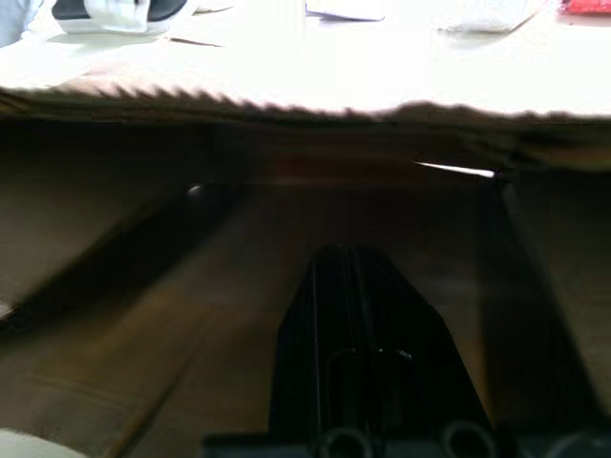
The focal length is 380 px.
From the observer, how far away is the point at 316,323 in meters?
0.066

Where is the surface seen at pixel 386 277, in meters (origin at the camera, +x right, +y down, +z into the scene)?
(0.017, 0.010, 0.076)

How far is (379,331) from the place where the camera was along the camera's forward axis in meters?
0.063

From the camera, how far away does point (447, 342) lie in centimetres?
6.5

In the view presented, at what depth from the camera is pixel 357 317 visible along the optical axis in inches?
2.60

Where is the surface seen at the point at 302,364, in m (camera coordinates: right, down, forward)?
(0.000, 0.022, 0.061)

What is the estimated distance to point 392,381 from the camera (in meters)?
0.058

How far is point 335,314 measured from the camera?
0.067 meters

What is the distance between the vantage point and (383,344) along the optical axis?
0.202 ft

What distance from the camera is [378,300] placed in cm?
6.9

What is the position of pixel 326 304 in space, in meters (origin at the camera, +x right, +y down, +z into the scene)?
(0.005, 0.014, 0.070)

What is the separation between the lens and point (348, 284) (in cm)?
7.3
